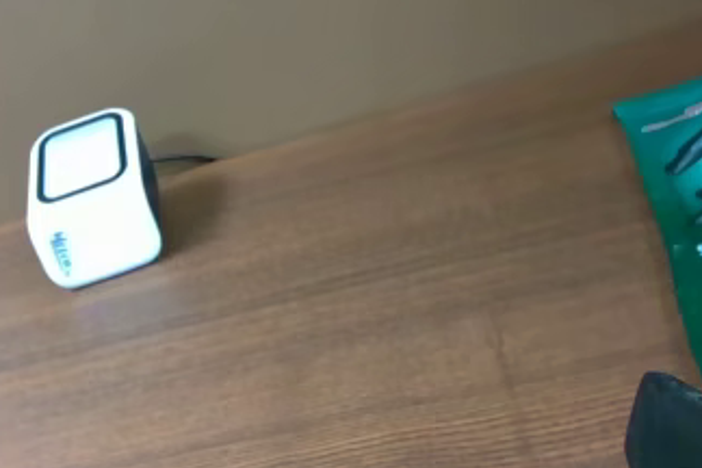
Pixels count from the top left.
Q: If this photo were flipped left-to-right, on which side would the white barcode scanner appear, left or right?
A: right
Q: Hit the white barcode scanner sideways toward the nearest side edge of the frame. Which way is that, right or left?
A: left
